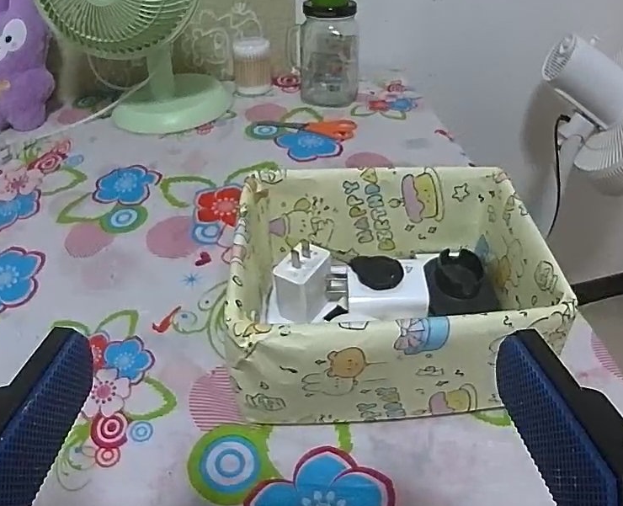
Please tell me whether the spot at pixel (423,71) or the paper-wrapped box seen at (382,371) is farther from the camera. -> That would be the spot at pixel (423,71).
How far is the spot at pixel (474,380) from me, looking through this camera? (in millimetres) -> Somewhere near 291mm.
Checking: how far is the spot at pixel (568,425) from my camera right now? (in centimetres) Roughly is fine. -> The spot at pixel (568,425) sits about 8cm away.
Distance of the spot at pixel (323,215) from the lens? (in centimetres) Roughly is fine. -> Somewhere near 39cm.
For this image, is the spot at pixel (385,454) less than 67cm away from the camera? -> yes
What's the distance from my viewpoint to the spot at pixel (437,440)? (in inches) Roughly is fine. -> I'd say 12in.
